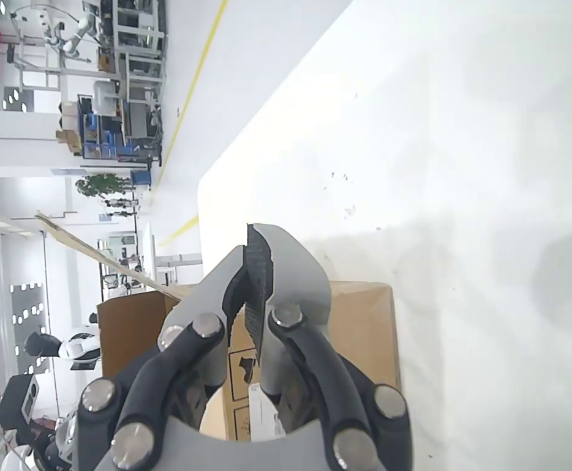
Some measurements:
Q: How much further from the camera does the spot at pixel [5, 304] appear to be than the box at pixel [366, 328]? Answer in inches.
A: 227.3in
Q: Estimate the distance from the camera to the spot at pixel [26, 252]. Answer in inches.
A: 252.7in
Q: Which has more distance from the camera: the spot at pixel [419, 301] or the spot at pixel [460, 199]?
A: The spot at pixel [419, 301]
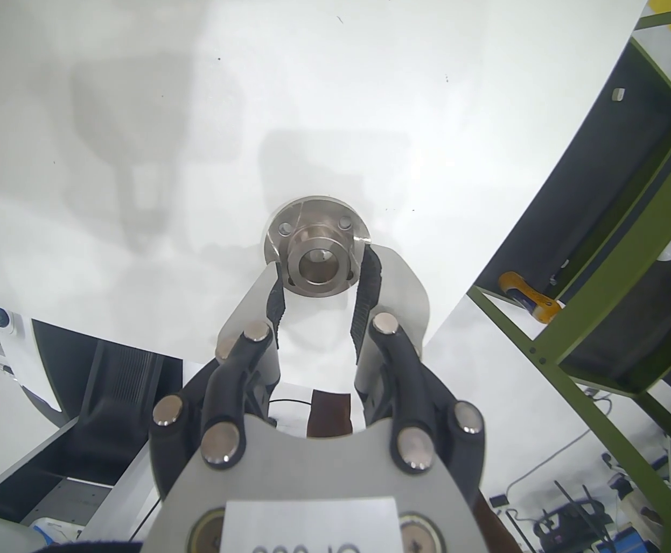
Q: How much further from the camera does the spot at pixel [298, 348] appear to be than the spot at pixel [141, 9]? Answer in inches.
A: 3.7in
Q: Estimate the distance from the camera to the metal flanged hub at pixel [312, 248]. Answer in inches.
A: 4.8in
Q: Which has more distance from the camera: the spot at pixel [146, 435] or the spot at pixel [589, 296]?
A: The spot at pixel [146, 435]
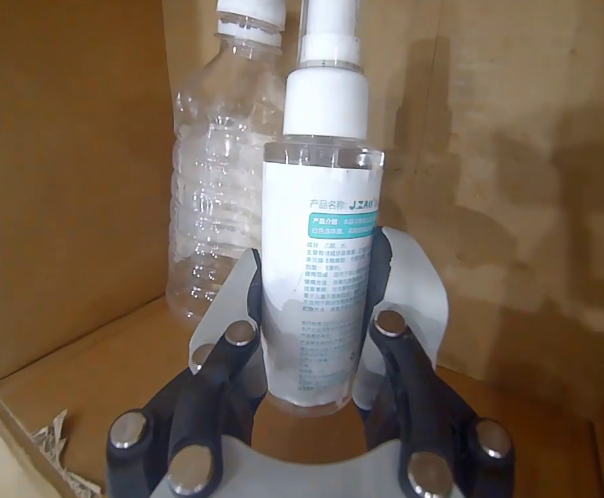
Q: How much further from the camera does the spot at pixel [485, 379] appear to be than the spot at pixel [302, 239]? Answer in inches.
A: 2.7in
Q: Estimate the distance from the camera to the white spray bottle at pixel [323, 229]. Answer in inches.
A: 3.8in
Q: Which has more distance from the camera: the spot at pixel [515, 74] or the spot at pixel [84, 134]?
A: The spot at pixel [84, 134]
